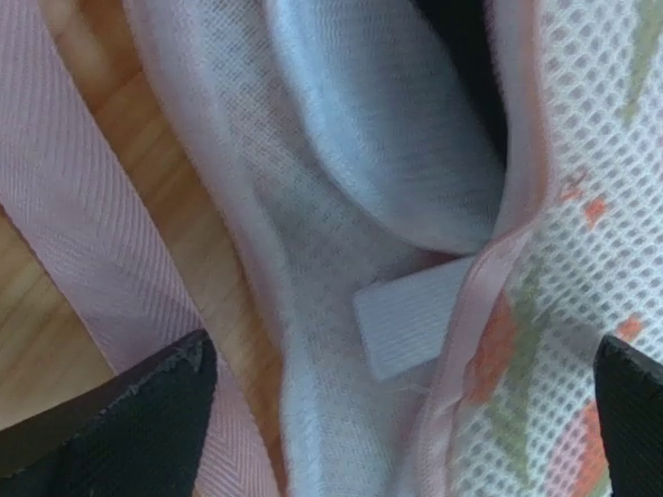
How far into the scene is the pink zip edging @ (x=504, y=268), counting from the camera? [centimeters]
Answer: 12.7 centimeters
Estimate how far from the lens the bra @ (x=361, y=100) is. [centimeters]
Answer: 13.1 centimeters
Distance of the bra @ (x=361, y=100) relative to the pink zip edging @ (x=504, y=268)? [centimeters]
Answer: 3.9 centimeters
Say whether the spot at pixel (x=5, y=109) is located less than 20 centimeters from the camera that shot this. Write 1 for yes and 0 for no.
Answer: 1
Range to the spot at pixel (x=579, y=336)? [centimeters]
Answer: 13.8 centimeters
Depth reading at the spot at pixel (x=384, y=476)? [centimeters]
Answer: 17.2 centimeters
